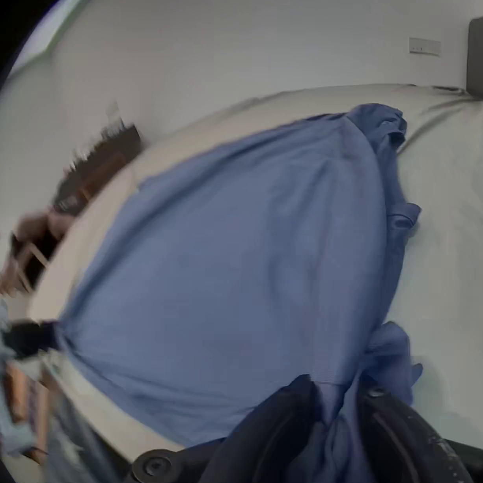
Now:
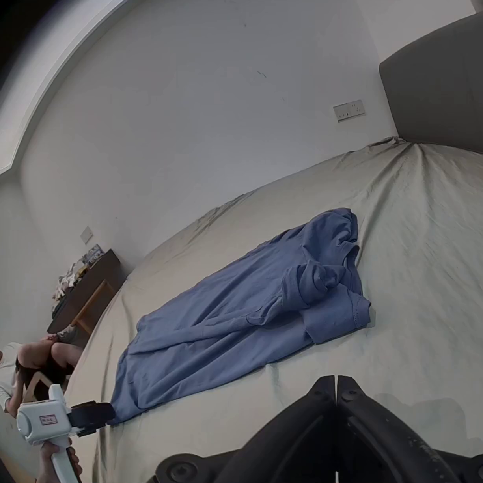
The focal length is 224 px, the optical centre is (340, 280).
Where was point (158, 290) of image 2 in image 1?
[171, 156]
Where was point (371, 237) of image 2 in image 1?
[419, 139]
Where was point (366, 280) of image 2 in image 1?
[406, 165]
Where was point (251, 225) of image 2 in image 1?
[289, 111]
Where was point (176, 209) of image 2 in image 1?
[213, 93]
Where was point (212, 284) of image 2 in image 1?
[231, 146]
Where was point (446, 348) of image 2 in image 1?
out of view
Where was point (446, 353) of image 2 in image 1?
out of view
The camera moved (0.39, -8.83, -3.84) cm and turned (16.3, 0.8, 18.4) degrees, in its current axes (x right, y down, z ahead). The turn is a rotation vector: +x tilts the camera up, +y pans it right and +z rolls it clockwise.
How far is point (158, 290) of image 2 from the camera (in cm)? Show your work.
In image 1: (171, 156)
Lens distortion: too large to triangulate
Estimated depth ≈ 60.4 cm
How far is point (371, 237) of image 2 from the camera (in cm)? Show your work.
In image 1: (419, 139)
Lens distortion: too large to triangulate
Estimated depth ≈ 40.9 cm
